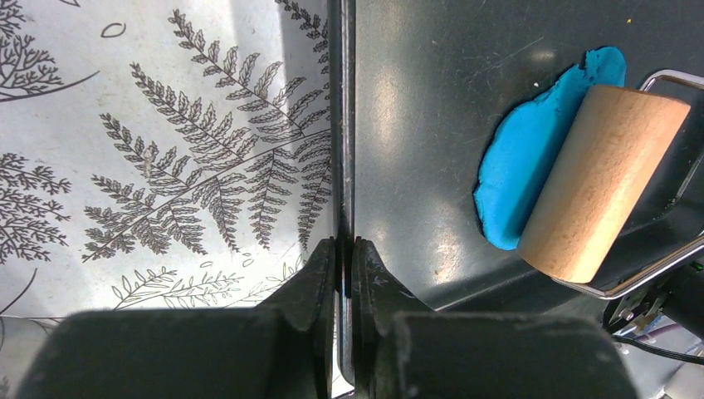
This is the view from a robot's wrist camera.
(1) What is the length of the rolling pin located at (629, 120) at its widest or tallest, whichever is longer?
(A) 9.4 cm (B) 5.3 cm
Solution: (A) 9.4 cm
